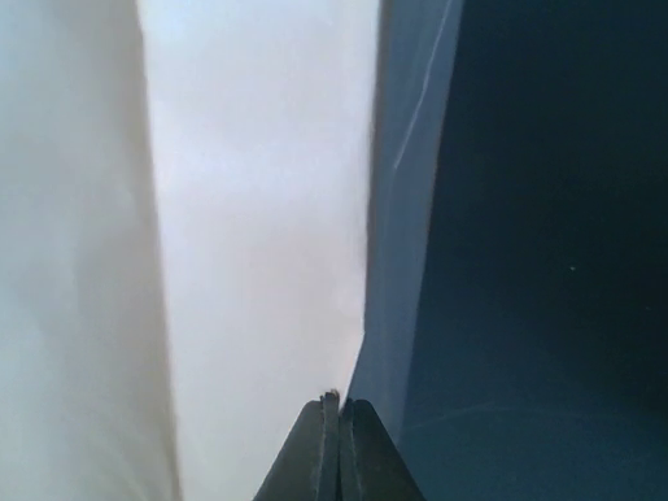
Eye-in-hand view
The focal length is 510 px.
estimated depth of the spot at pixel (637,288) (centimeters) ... 26
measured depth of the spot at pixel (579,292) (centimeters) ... 28
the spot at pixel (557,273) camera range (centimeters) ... 30
